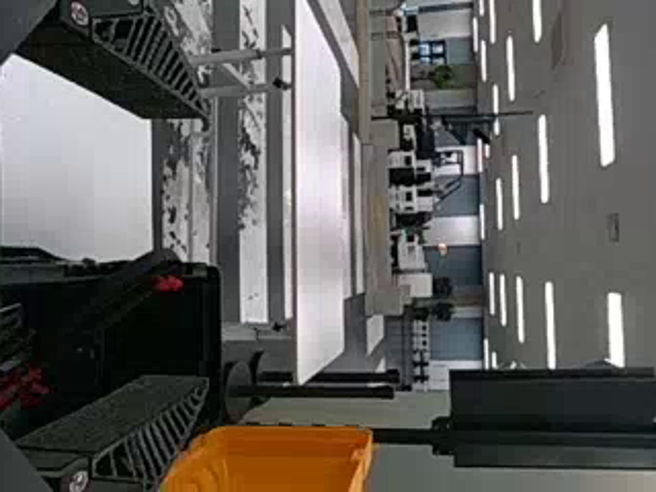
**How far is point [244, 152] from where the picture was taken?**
2.72 m

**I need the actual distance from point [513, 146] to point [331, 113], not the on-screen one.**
7.54 m

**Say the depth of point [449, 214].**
11.34 m

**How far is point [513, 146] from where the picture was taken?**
8.22 m

